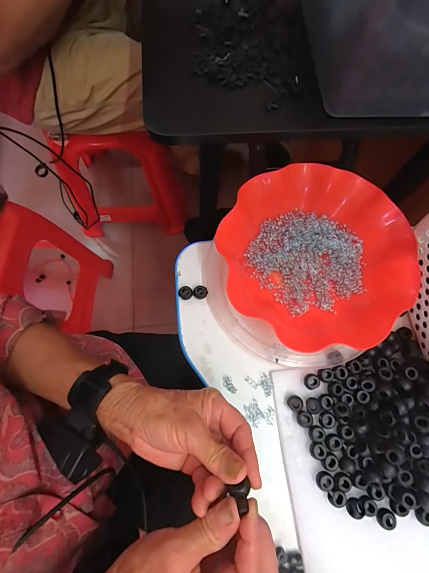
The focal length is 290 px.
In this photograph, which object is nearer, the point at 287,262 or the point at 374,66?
the point at 374,66

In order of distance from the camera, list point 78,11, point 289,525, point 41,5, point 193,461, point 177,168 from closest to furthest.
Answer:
1. point 193,461
2. point 289,525
3. point 41,5
4. point 78,11
5. point 177,168

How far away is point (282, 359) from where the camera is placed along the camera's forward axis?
349mm

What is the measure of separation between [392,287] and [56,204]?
1413mm

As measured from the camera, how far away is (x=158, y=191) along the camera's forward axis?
971 mm

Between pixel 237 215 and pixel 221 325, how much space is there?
13.9 cm

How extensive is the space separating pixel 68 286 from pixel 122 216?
12.97 inches

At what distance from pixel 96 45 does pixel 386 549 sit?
858 millimetres

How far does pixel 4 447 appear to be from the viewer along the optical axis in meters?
0.246

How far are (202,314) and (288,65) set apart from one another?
33.4 centimetres

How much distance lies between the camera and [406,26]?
0.813 feet

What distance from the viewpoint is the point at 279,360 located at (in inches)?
13.62

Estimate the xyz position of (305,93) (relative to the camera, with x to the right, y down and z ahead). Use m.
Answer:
(0.114, -0.239, 0.355)

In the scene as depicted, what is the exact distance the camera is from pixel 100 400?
0.274m

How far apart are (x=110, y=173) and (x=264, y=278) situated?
3.652 feet

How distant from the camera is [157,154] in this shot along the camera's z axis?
2.698 ft

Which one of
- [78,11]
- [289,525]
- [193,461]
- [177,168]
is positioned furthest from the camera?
[177,168]

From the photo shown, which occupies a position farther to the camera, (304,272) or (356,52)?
(304,272)

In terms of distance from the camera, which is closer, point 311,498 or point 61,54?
point 311,498

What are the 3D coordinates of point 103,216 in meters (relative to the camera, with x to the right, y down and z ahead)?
(-0.389, -0.247, 1.003)

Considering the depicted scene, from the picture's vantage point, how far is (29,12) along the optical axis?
0.457 meters

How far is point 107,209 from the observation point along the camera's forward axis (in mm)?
1010

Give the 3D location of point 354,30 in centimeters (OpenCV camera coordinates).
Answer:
(12.9, -23.7, 26.4)
